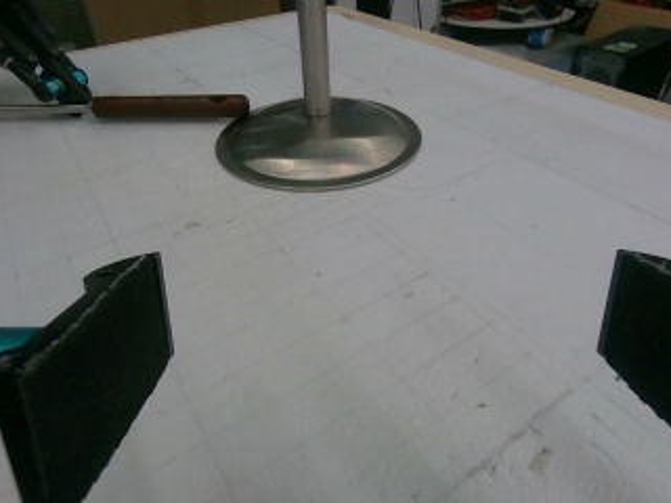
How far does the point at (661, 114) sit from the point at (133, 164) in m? 0.397 metres
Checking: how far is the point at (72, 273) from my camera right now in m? 0.227 metres
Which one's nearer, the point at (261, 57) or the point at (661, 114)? The point at (661, 114)
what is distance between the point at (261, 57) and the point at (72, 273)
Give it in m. 0.359 metres
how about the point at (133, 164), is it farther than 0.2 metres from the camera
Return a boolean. True
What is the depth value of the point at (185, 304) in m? 0.207 metres
